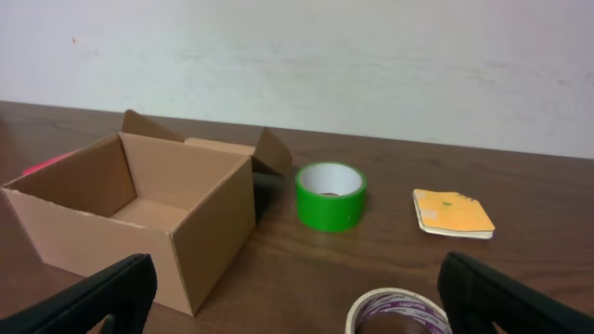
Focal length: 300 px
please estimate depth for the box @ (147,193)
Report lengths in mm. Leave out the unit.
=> 412
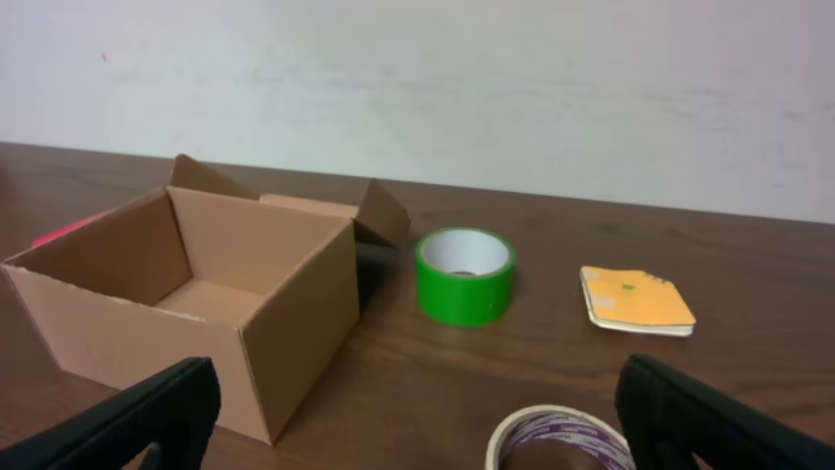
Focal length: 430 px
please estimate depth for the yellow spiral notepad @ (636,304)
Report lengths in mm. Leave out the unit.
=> 361
